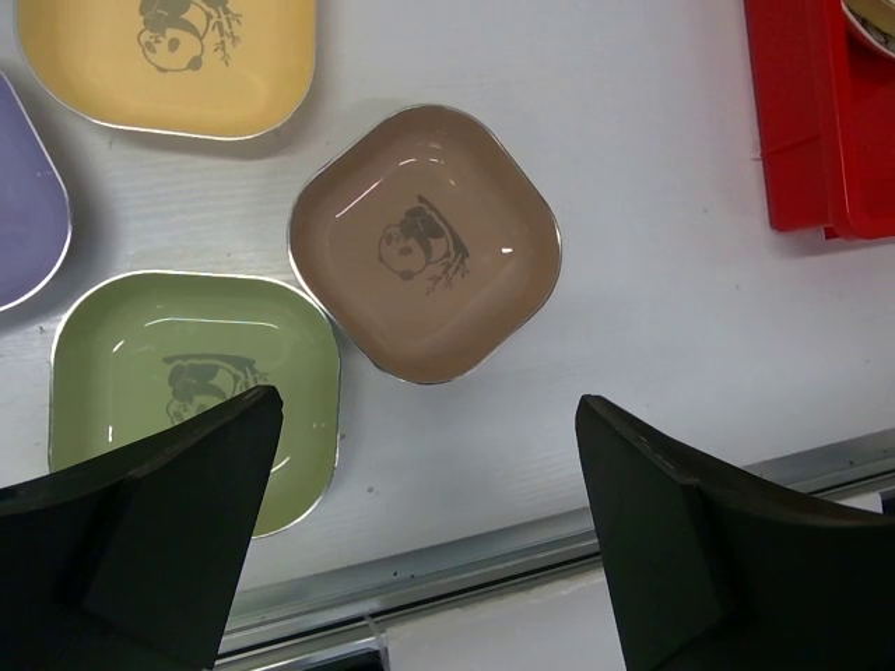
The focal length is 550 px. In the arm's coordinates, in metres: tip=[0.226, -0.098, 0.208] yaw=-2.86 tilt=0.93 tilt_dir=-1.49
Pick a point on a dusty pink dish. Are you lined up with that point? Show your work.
Dusty pink dish: at (424, 262)
Where the gripper would land if it went straight down: (355, 373)
Gap right in the image ~ 0.041 m
Gap up in the image ~ 0.071 m
Image right, in the arm's axes = (cos(yaw), sin(yaw)) = (cos(-2.86), sin(-2.86)) = (-0.961, -0.278)
Image up, in the arm's axes = (-sin(yaw), cos(yaw)) = (0.278, -0.961)
Move = gap right * image right + gap up * image up = 0.041 * (-0.961, -0.278) + 0.071 * (0.278, -0.961) = (-0.020, -0.080) m
New position = tip + move = (0.226, -0.098) + (-0.020, -0.080) = (0.206, -0.178) m
Distance to move = sqrt((-0.020)**2 + (-0.080)**2) = 0.082 m
Lined up (within 0.02 m)? 0.082 >= 0.02, so no
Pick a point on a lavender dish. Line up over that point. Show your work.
Lavender dish: at (25, 211)
Where the gripper would land if it went straight down: (355, 373)
Gap right in the image ~ -0.178 m
Gap up in the image ~ 0.087 m
Image right, in the arm's axes = (cos(yaw), sin(yaw)) = (cos(-2.86), sin(-2.86)) = (-0.961, -0.278)
Image up, in the arm's axes = (-sin(yaw), cos(yaw)) = (0.278, -0.961)
Move = gap right * image right + gap up * image up = -0.178 * (-0.961, -0.278) + 0.087 * (0.278, -0.961) = (0.195, -0.034) m
New position = tip + move = (0.226, -0.098) + (0.195, -0.034) = (0.421, -0.132) m
Distance to move = sqrt(0.195**2 + (-0.034)**2) = 0.198 m
Already lined up (within 0.02 m)? 0.198 >= 0.02, so no
